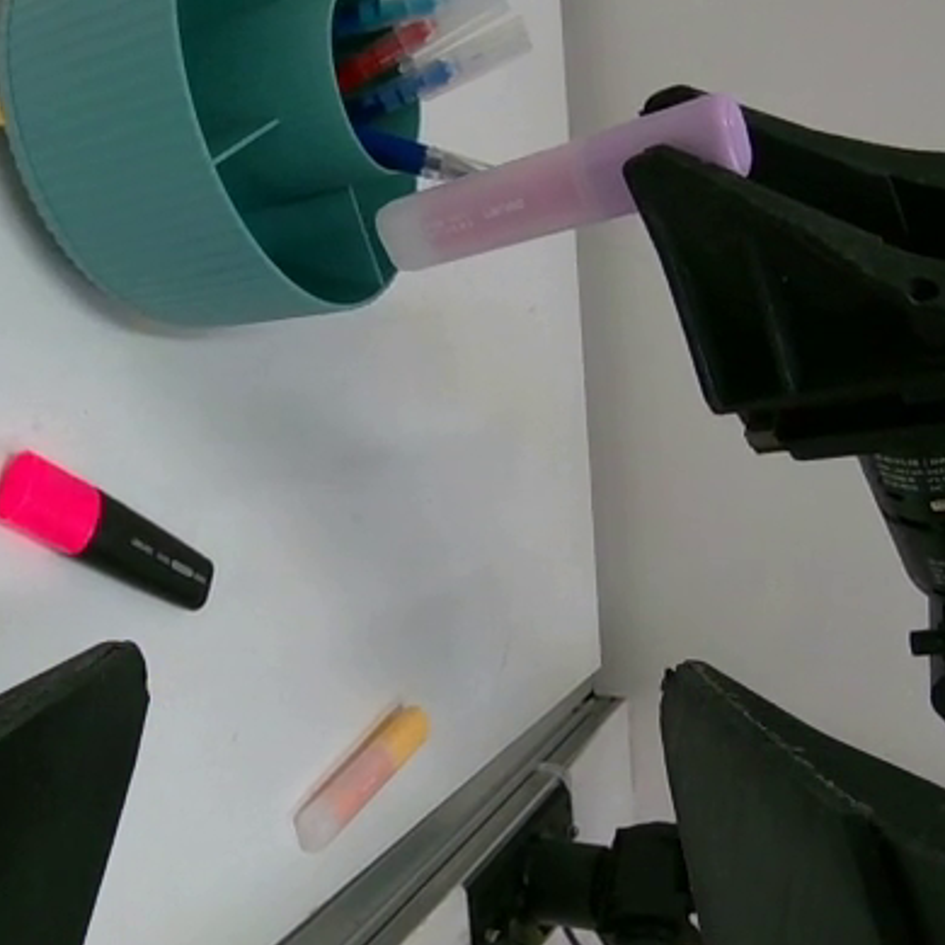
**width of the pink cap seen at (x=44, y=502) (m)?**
I'd estimate 0.024 m.

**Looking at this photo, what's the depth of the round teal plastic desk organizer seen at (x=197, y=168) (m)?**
I'd say 0.284 m.

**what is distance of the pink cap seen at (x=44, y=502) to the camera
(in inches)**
Looks like 12.8 in.

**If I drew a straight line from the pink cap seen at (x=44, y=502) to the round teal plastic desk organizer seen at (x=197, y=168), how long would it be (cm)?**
Roughly 12.3 cm in a straight line.

